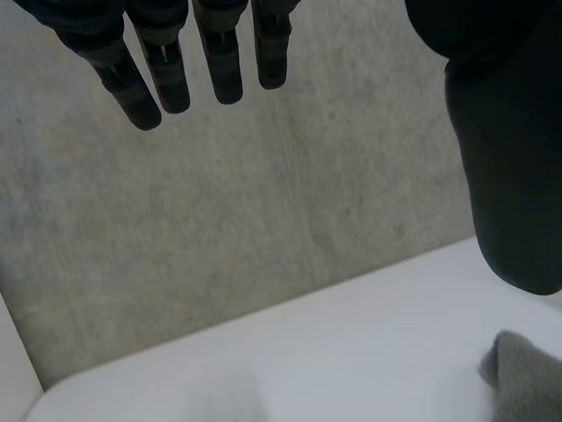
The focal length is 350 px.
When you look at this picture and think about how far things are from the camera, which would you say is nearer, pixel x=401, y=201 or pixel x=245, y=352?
pixel x=245, y=352

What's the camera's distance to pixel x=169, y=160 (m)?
0.644 meters

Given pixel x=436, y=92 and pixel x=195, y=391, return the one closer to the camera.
pixel x=195, y=391

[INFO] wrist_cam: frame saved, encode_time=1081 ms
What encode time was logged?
1081 ms

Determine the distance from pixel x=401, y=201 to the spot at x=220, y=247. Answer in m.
0.407 meters

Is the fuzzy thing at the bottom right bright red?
No, it's grey.

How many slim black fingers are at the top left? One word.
Four

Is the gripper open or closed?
It's open.

